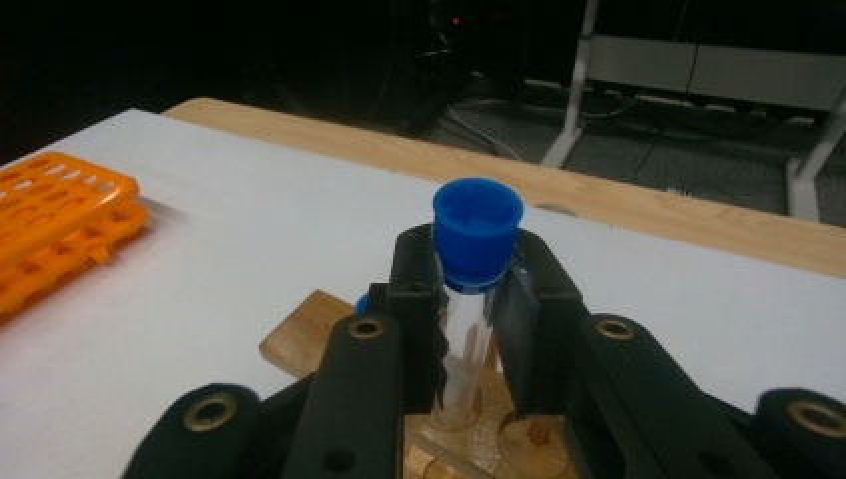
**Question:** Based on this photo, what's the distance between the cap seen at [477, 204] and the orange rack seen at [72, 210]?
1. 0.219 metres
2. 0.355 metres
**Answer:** 2.

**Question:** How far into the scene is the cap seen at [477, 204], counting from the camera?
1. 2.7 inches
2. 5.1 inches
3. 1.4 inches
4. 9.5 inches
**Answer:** 1.

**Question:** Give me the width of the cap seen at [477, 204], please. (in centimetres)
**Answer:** 1.3 centimetres

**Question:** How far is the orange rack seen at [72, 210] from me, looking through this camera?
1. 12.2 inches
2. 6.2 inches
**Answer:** 1.

